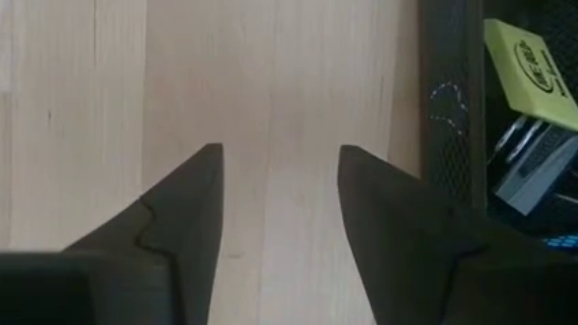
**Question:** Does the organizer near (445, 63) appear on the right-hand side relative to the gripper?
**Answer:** Yes.

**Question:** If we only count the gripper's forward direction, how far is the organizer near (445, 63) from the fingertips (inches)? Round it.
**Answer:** It's 2 inches.

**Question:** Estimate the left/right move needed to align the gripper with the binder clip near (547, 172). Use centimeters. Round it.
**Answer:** 9 centimeters right, more or less.

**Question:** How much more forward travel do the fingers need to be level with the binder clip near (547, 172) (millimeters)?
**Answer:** 26 millimeters along the approach axis.

